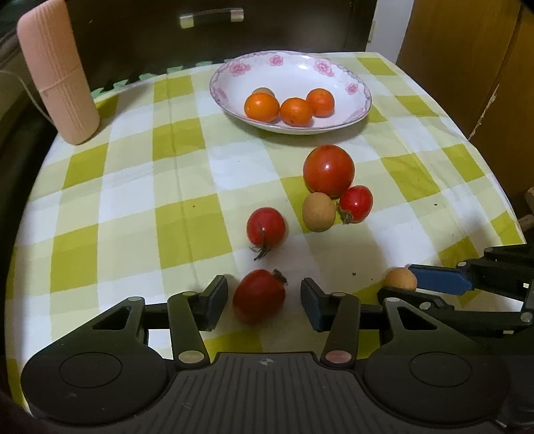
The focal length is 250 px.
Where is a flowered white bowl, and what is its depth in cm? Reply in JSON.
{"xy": [354, 83], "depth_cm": 26.4}
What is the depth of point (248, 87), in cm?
27.8
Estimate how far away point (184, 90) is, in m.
0.29
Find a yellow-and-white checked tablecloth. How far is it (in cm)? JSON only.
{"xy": [134, 187], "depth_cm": 20.8}
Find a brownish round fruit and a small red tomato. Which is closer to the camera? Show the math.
Brownish round fruit: at (264, 91), depth ~ 24.4 cm
Small red tomato: at (259, 295), depth ~ 14.0 cm
Compare the depths: 14.0 < 24.4
Closer: small red tomato
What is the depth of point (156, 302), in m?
0.16
